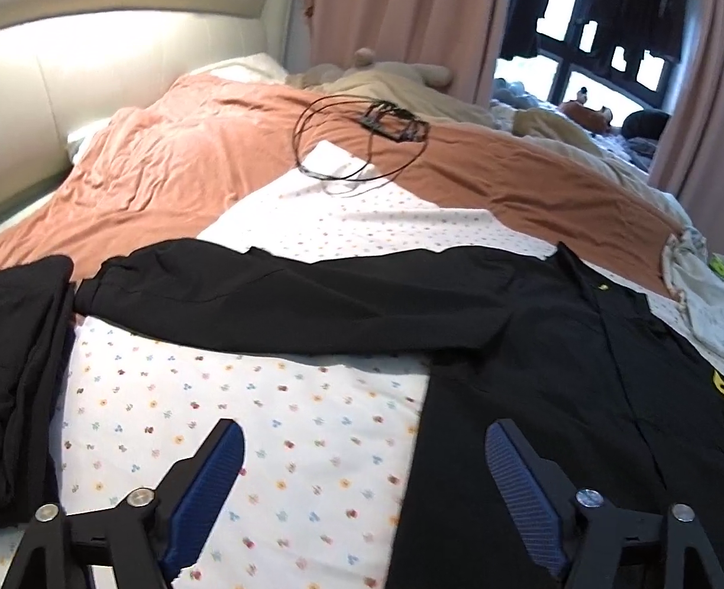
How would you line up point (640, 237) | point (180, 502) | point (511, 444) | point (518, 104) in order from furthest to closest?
1. point (518, 104)
2. point (640, 237)
3. point (511, 444)
4. point (180, 502)

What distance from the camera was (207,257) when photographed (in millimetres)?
395

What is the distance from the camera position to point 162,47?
2.397 ft

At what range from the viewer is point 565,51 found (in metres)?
1.742

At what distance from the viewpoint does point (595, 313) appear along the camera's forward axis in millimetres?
493

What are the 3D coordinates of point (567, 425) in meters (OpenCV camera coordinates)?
(0.200, 0.123, 0.295)

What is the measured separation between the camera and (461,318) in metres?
0.377

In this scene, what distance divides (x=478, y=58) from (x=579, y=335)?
130.1 cm

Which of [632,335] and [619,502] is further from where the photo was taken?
[632,335]

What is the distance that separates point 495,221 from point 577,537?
717 millimetres

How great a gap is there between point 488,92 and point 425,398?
1460 mm

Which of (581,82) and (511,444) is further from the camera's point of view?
(581,82)

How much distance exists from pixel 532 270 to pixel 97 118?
952 mm

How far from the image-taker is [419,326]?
354 mm

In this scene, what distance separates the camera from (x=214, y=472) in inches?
3.21

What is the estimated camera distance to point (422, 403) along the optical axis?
0.313 m

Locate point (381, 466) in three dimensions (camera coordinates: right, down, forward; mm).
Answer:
(15, 130, 254)

